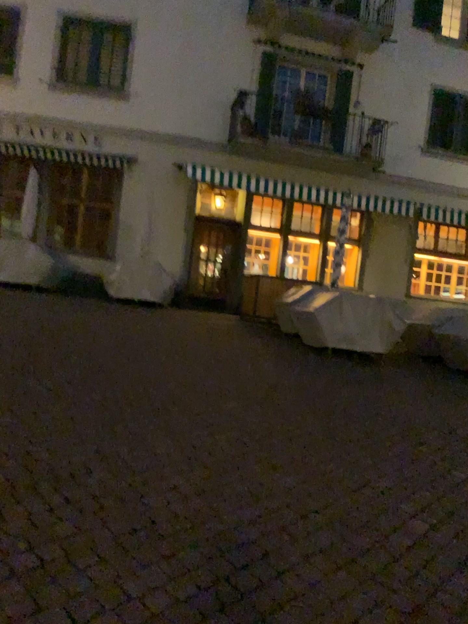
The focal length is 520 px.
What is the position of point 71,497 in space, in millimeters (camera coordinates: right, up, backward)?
(-755, -893, -2412)

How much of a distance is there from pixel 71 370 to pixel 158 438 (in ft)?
4.01

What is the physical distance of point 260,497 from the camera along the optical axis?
2.68 m

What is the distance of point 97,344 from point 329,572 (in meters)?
3.41

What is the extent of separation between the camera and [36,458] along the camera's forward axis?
275 cm

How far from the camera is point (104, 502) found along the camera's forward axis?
2.41m

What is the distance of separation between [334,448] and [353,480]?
1.72 ft

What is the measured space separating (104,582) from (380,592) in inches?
40.9

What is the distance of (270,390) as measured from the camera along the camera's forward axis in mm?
4828

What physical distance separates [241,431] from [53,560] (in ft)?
6.04

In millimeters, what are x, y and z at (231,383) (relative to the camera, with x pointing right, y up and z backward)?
(-14, -710, -4750)

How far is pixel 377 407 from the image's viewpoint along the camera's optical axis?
189 inches

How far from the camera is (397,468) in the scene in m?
3.32

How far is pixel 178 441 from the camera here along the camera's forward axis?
128 inches

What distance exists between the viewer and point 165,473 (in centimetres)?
279

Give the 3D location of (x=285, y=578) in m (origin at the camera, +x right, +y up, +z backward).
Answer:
(0.20, -1.04, -1.98)

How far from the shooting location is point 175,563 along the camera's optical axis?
6.61ft
